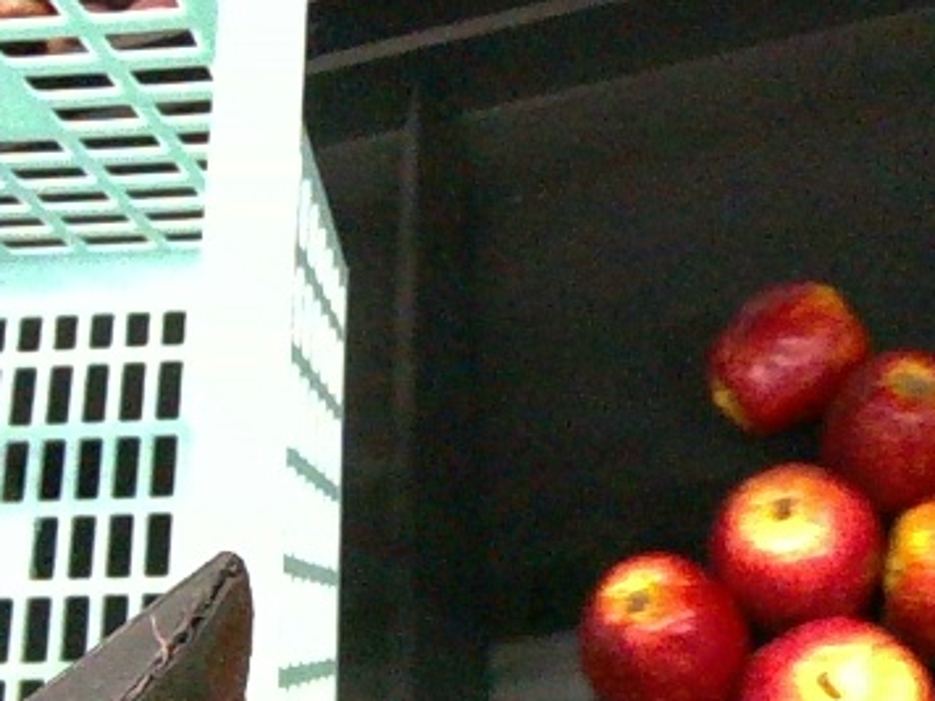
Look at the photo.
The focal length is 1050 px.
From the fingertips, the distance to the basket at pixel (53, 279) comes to 36 cm.
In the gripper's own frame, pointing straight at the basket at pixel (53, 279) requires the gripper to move down.
